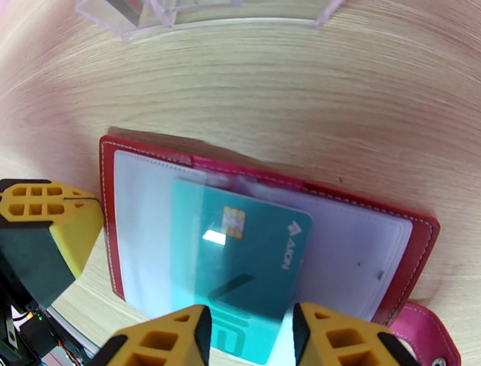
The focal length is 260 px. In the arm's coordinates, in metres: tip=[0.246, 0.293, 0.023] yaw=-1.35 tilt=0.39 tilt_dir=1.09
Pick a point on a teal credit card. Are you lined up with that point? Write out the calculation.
Teal credit card: at (237, 247)
Going straight down, the gripper lands at: (257, 307)
Error right in the image: about -0.007 m
Error up in the image: about 0.026 m
Image right, in the arm's axes = (cos(yaw), sin(yaw)) = (cos(-1.35), sin(-1.35)) = (0.219, -0.976)
Image up, in the arm's axes = (-sin(yaw), cos(yaw)) = (0.976, 0.219)
Move = error right * image right + error up * image up = -0.007 * (0.219, -0.976) + 0.026 * (0.976, 0.219) = (0.024, 0.013) m
Target = tip + move = (0.246, 0.293) + (0.024, 0.013) = (0.270, 0.306) m
Distance to move = sqrt(0.024^2 + 0.013^2) = 0.027 m
Lined up (within 0.02 m)? 0.027 >= 0.02, so no
